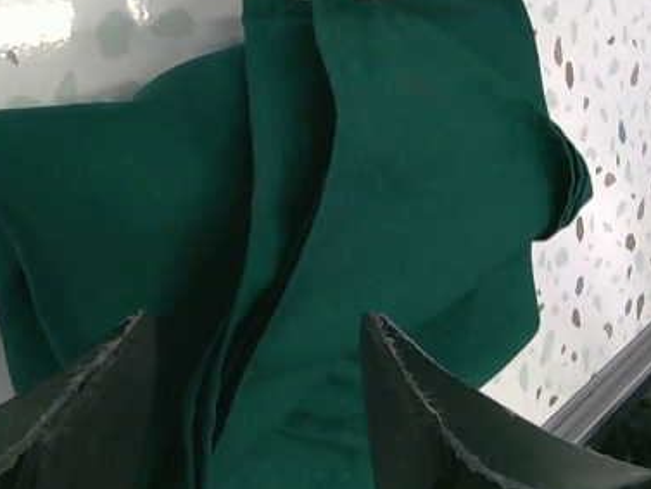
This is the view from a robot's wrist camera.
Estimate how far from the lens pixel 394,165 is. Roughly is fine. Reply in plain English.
Looks like 0.24 meters.

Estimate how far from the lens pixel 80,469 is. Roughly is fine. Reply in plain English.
Looks like 0.09 meters.

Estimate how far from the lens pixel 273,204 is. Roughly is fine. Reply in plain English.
Looks like 0.20 meters.

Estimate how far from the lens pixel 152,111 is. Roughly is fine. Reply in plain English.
Looks like 0.20 meters.

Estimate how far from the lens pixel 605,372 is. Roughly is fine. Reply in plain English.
Looks like 0.59 meters.

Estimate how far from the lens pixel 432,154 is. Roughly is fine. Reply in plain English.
Looks like 0.26 meters.

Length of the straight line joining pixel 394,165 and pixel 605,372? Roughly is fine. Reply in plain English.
approx 0.43 meters

